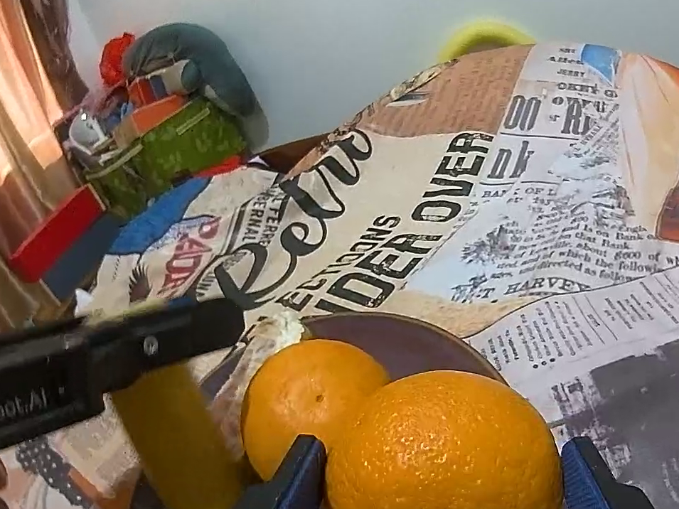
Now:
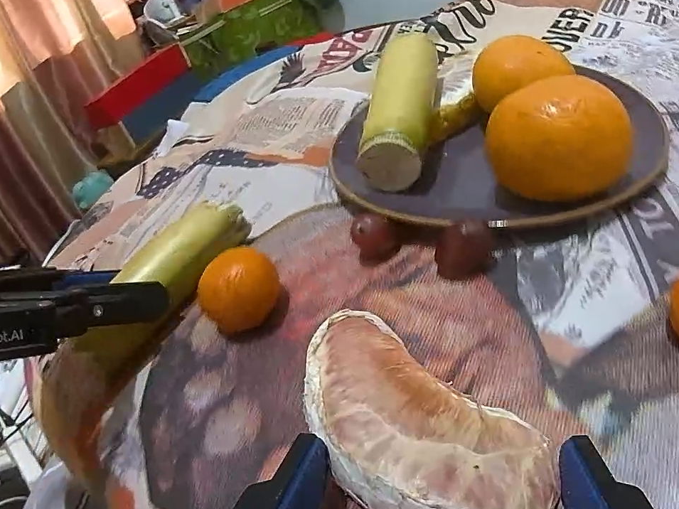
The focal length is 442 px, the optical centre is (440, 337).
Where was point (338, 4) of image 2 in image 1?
[257, 108]
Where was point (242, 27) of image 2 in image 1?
[160, 150]
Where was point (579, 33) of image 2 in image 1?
[473, 178]
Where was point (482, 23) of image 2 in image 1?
[355, 175]
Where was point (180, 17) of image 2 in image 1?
[103, 139]
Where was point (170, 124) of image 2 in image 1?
[78, 296]
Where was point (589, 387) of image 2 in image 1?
out of view
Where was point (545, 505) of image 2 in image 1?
out of view
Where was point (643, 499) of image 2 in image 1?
on the gripper
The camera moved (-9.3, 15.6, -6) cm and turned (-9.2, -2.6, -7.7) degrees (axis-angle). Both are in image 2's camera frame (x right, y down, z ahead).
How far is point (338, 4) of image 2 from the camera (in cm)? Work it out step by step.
Match in image 1: (257, 108)
Lens distortion: too large to triangulate
Depth ≈ 135.9 cm
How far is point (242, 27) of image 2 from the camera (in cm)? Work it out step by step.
Match in image 1: (160, 150)
Lens distortion: too large to triangulate
Depth ≈ 113.6 cm
